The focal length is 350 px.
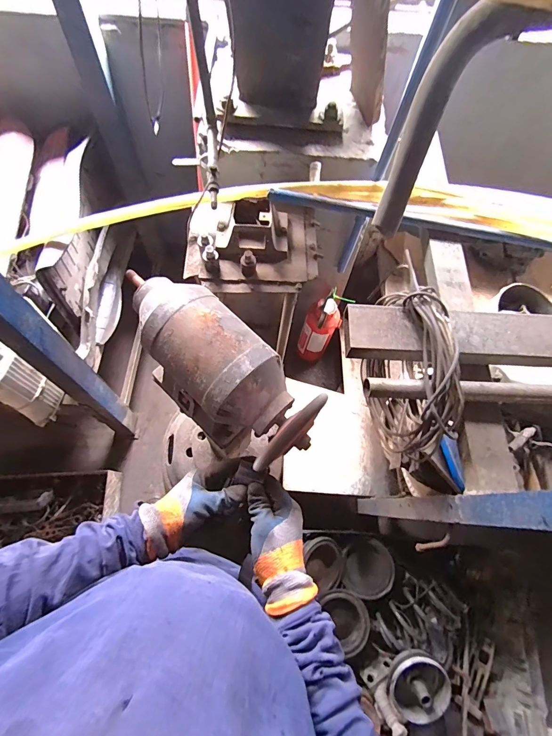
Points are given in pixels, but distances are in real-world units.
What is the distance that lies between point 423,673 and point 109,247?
71.24 inches

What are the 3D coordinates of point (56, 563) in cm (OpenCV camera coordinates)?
(-23.1, 20.5, 36.5)

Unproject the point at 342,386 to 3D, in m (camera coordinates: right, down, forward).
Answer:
(0.290, 0.081, 1.508)

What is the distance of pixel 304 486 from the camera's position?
1191 mm

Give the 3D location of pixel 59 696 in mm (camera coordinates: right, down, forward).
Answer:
(-142, 215, 227)

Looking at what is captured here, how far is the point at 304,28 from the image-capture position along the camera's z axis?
25.97 inches

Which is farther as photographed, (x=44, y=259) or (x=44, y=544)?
(x=44, y=259)

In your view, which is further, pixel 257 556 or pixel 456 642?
pixel 456 642

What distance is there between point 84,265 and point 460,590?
175.7 cm

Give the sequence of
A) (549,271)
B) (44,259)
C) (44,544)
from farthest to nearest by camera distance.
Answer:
(549,271), (44,259), (44,544)

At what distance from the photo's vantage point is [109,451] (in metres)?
1.462

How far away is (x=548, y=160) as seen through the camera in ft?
4.693

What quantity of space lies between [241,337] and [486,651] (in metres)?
1.488

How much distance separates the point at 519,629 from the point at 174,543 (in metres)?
1.442

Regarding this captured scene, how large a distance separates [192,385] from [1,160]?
1326 millimetres

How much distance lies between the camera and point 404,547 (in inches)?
51.29

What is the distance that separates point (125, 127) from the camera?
4.154 feet

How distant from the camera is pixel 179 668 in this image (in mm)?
271

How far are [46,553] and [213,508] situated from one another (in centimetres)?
18.2

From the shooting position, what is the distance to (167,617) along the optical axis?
1.005 ft

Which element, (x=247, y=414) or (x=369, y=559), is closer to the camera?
(x=247, y=414)

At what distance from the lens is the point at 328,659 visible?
0.366 metres

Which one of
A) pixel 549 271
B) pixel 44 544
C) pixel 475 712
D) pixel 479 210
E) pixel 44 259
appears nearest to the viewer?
pixel 44 544
